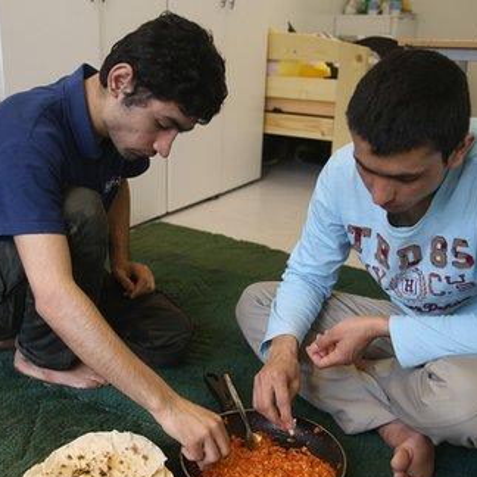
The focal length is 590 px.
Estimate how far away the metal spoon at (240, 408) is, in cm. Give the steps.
Opposite edges: (227, 372), (254, 447)
Physical span across the view ~ 14.4 cm
Apparent span = sqrt((254 - 227)**2 + (447 - 372)**2) = 80 px
Depth = focal length * physical span / apparent span = 590 * 14.4 / 80 = 106.2 cm
